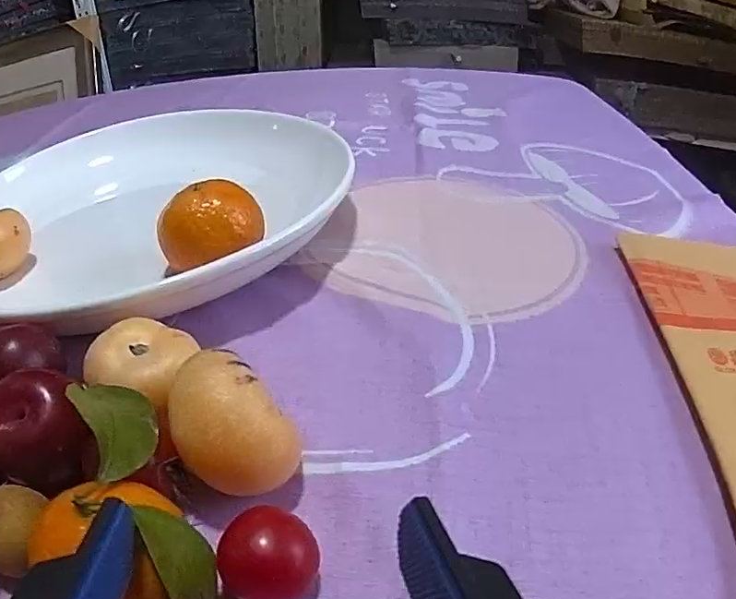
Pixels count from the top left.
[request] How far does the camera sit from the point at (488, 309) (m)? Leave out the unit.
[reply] 0.251
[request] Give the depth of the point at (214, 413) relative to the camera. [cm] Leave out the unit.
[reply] 14.6
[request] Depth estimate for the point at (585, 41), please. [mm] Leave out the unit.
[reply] 1114
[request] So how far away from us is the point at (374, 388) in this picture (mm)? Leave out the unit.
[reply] 210
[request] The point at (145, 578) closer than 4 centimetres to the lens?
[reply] no
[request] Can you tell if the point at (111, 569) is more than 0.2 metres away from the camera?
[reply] no
